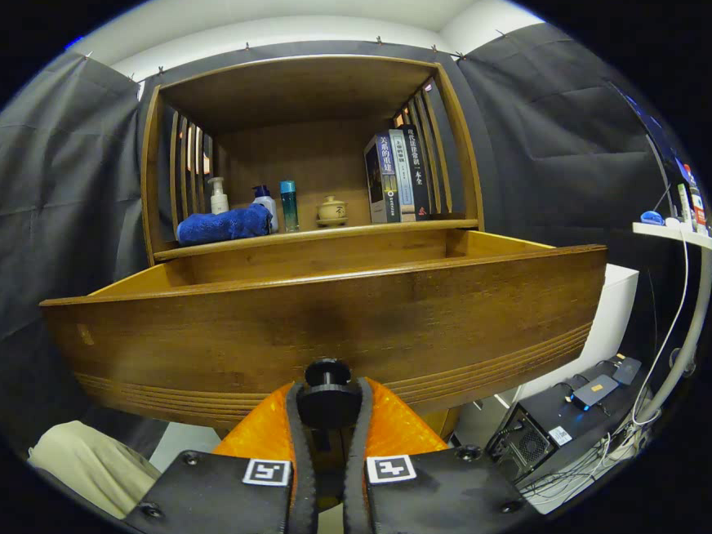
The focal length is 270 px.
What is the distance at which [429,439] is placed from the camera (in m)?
0.078

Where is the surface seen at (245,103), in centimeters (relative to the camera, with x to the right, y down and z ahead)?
(-24.6, -45.4, 47.9)

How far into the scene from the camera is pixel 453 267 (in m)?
0.151

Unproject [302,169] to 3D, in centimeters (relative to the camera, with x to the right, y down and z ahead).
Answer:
(-14.3, -31.6, 69.4)

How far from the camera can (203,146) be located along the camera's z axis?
0.542 m

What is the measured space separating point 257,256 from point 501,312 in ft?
1.286

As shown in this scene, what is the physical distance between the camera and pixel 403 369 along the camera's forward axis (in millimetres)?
160

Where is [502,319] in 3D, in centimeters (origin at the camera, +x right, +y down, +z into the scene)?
(10.4, 4.0, 16.5)

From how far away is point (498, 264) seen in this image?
15.6 cm

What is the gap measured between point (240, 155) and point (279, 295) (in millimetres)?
704

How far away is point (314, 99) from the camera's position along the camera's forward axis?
0.523 metres

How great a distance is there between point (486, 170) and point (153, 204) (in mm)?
1336

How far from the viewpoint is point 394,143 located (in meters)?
0.550

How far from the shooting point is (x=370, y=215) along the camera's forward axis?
2.450 ft

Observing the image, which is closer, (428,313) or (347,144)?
(428,313)

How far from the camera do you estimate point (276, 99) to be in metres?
0.493

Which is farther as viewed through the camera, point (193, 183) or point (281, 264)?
point (193, 183)

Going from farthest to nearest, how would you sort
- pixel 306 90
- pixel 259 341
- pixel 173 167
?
pixel 306 90
pixel 173 167
pixel 259 341

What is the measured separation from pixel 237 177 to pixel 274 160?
0.393ft

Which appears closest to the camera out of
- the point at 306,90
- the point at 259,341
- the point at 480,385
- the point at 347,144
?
the point at 259,341

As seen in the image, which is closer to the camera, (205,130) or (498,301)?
(498,301)

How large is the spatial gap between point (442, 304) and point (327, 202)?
56.2 cm

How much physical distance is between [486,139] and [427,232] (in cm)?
109.5
